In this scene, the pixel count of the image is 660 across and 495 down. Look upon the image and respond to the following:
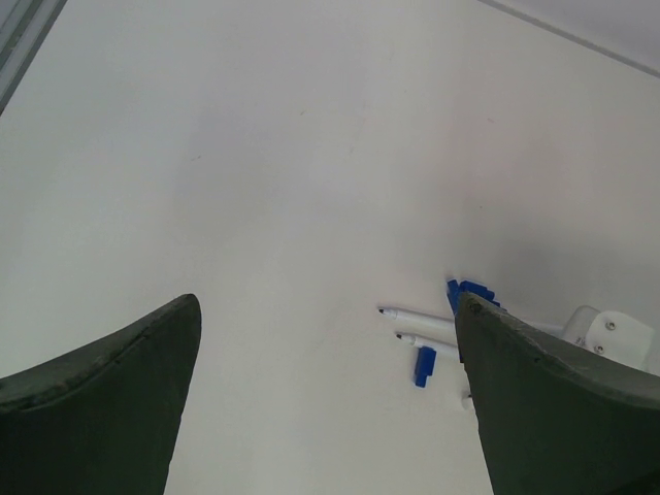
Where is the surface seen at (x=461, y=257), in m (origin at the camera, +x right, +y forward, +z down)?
(0.130, 0.438, 0.010)

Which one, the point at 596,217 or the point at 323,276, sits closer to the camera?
the point at 323,276

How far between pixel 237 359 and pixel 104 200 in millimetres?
172

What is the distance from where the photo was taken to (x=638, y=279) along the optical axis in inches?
19.28

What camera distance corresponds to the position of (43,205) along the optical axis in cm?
35.4

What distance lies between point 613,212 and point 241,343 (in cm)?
44.5

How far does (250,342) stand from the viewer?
363 mm

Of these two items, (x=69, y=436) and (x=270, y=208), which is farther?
(x=270, y=208)

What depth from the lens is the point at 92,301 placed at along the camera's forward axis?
342 mm

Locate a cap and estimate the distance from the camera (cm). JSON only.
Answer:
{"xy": [425, 365], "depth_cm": 38.7}

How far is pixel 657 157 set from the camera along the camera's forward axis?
22.07 inches

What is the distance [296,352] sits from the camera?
0.370 m

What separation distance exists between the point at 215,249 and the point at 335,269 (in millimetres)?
107

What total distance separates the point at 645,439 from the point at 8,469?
0.289 feet

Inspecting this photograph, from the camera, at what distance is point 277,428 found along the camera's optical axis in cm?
34.9

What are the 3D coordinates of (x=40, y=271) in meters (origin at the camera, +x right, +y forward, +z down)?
(-0.222, 0.339, 0.019)

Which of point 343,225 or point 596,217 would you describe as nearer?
point 343,225

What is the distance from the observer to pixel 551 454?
0.275 ft
